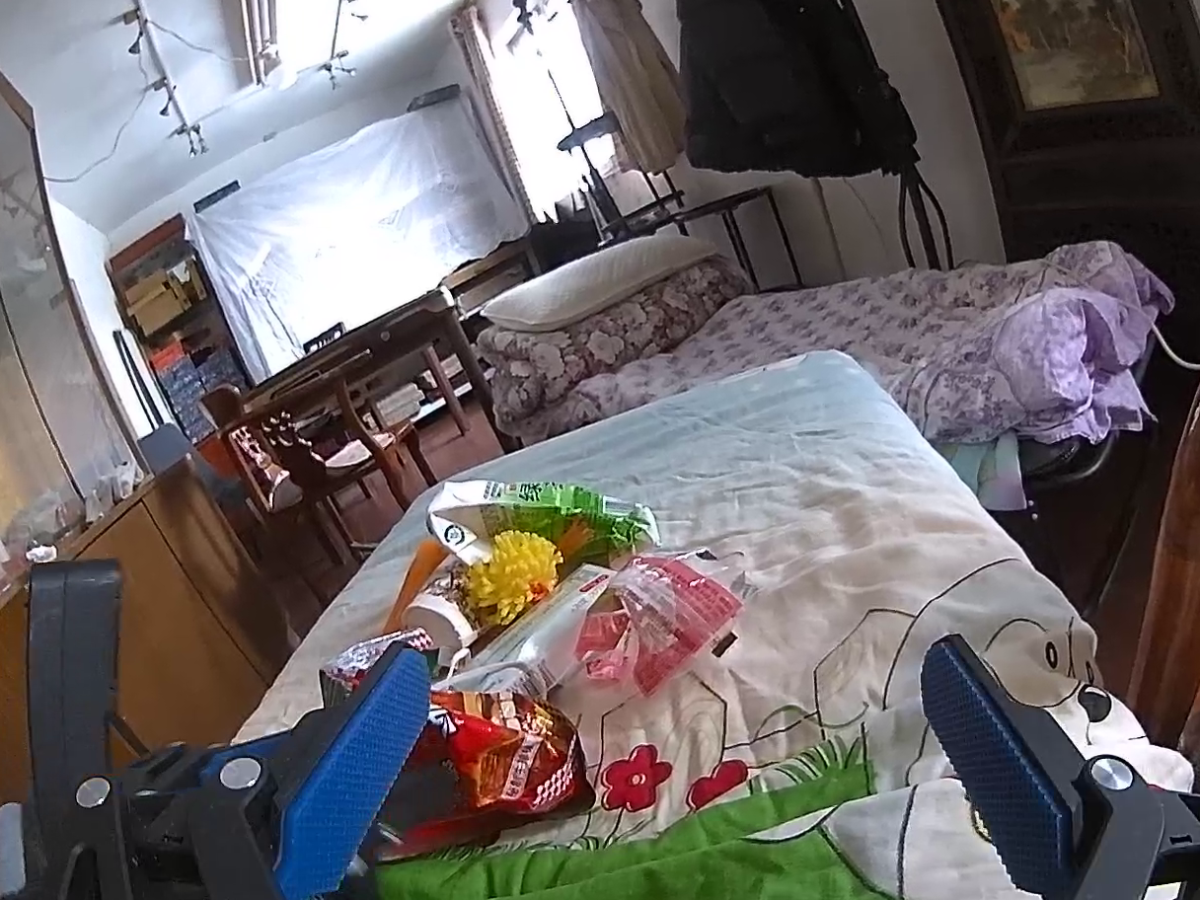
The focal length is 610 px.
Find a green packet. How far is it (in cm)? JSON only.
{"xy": [469, 512], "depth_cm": 32.1}
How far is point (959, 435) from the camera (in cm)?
68.9
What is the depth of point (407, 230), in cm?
323.4
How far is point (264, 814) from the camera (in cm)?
5.7
